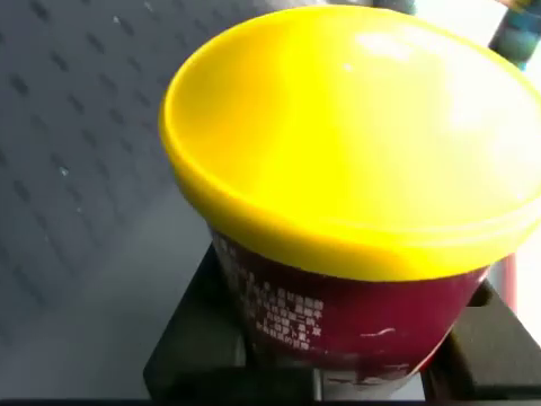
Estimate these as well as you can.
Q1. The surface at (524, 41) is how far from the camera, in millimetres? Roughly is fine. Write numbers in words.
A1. Three hundred seventy-five millimetres

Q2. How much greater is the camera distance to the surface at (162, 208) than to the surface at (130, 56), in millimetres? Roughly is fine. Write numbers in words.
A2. Sixty-one millimetres

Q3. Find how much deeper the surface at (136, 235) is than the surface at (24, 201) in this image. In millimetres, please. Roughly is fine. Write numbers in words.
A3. Seventy-eight millimetres

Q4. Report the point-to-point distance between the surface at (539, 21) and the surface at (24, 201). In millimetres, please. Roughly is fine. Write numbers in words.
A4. Four hundred eighty-three millimetres

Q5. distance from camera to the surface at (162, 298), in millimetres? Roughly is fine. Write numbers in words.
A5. Two hundred sixty-five millimetres

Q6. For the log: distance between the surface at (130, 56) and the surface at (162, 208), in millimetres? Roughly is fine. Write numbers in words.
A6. One hundred twenty-two millimetres

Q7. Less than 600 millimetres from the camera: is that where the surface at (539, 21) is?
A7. Yep

